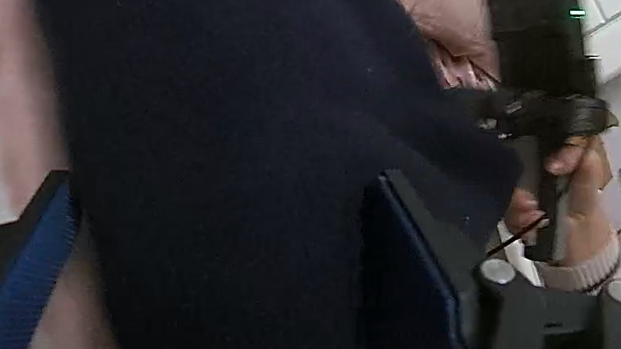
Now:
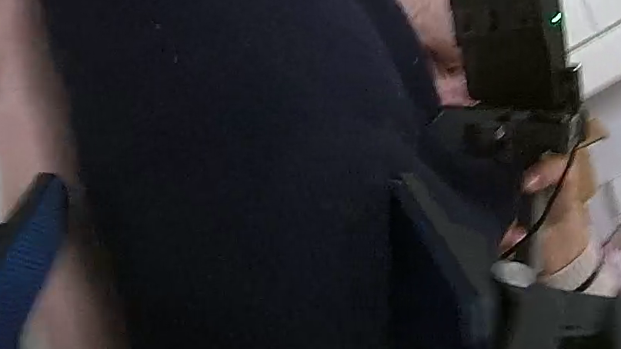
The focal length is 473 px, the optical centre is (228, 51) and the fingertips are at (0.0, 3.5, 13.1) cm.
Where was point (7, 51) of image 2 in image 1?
[8, 44]
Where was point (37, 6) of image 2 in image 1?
[35, 3]
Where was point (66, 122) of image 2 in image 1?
[63, 115]
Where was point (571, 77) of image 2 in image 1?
[588, 66]
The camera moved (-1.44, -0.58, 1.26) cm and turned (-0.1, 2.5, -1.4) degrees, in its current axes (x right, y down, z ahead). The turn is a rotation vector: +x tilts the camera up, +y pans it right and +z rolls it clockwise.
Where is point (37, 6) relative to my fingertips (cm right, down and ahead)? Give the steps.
Match in image 1: (35, 3)
Lens distortion: large, but it has little effect on this depth
Without the rotation = (35, 3) rotated by (0.1, -2.5, 1.4) degrees = (12, -4)
Shift in x = 12 − 37 = -25 px
Pixels from centre = 12 − 228 = -216 px
Depth = (focal length × move right − pixels from centre × move ahead) / shift = (473 × (-1.44) − (-216) × 1.26) / (-25) = (-681.12 − (-272.16)) / (-25) = -408.96 / (-25) = 16.4 cm
Right of the camera ≈ -7.0 cm
Down from the camera ≈ -1.7 cm
Offset = (right, down, depth) − fingertips = (-7.0, -1.7, 16.4) − (0.0, 3.5, 13.1) = (-7.0, -5.2, 3.3) cm
Would the fingertips close on that exact spot? no
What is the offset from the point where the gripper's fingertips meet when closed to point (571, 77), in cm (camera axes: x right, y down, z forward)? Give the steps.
Match in image 1: (588, 66)
Lens distortion: too large to triangulate
Depth ≈ 22.8 cm
Right of the camera ≈ 20.6 cm
Down from the camera ≈ 1.5 cm
Offset = (right, down, depth) − fingertips = (20.6, 1.5, 22.8) − (0.0, 3.5, 13.1) = (20.6, -2.0, 9.7) cm
Would the fingertips close on that exact spot? no
